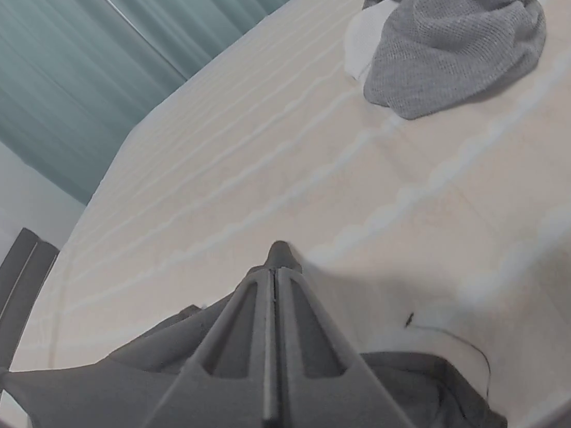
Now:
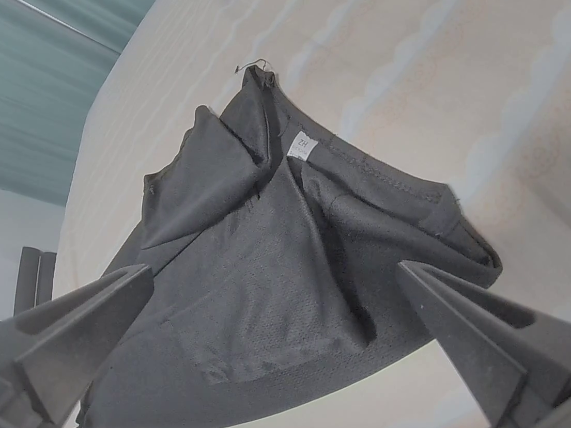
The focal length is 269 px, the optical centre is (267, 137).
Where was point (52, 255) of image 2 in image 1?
[50, 250]
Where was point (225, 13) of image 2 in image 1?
[376, 145]
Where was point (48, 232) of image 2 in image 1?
[56, 222]
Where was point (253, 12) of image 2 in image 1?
[453, 191]
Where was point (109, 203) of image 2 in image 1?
[114, 319]
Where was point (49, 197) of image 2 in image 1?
[70, 188]
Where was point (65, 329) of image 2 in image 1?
on the gripper
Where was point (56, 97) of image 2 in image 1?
[105, 99]
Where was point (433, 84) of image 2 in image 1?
out of view
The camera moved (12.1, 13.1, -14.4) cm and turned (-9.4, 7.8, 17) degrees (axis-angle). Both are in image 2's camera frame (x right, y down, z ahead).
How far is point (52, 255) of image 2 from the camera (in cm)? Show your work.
Match in image 1: (50, 250)
Lens distortion: too large to triangulate
Estimated depth ≈ 177.0 cm
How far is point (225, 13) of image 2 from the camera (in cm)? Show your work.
Match in image 1: (376, 145)
Lens distortion: too large to triangulate
Estimated depth ≈ 38.3 cm
